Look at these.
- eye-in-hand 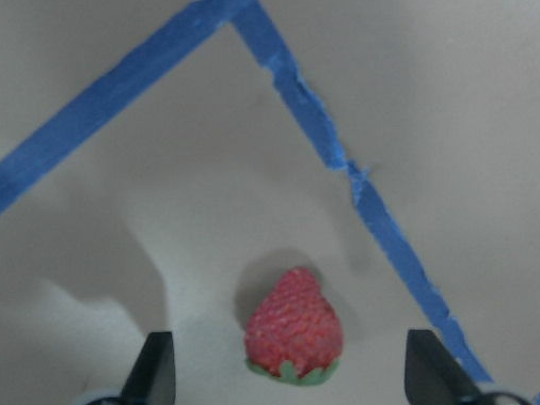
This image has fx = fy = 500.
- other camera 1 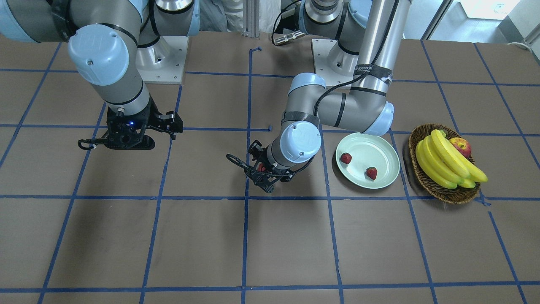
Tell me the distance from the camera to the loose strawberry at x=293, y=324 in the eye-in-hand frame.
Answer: Approximately 14.9cm.
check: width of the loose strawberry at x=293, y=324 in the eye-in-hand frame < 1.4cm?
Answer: no
